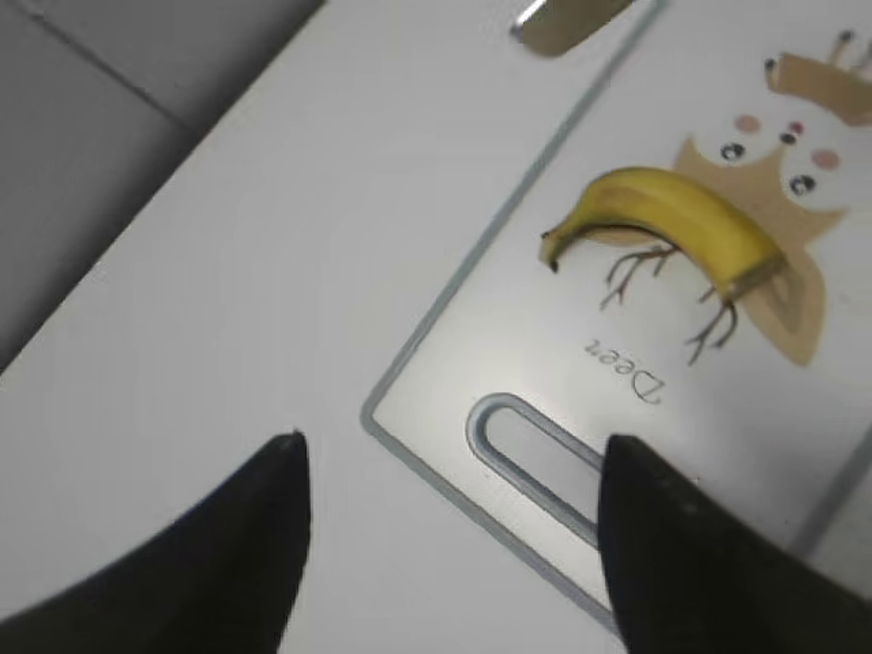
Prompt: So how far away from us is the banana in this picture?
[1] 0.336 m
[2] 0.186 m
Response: [1] 0.336 m

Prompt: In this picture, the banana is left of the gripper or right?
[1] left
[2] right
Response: [2] right

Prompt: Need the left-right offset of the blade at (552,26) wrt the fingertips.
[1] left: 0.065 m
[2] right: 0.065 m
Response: [2] right: 0.065 m

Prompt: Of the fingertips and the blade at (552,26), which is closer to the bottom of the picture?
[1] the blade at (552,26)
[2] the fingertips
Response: [2] the fingertips

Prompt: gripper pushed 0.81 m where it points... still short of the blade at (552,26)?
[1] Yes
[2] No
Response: [2] No

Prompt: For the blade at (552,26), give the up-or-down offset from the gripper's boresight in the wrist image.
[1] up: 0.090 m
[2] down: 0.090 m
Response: [1] up: 0.090 m

